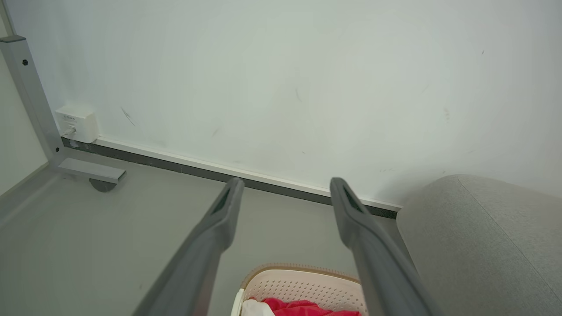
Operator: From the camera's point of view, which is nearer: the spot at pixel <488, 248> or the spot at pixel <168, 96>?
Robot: the spot at pixel <488, 248>
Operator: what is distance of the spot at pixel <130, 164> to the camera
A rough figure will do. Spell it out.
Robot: seventy-four centimetres
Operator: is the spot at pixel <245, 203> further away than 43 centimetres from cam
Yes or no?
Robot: yes
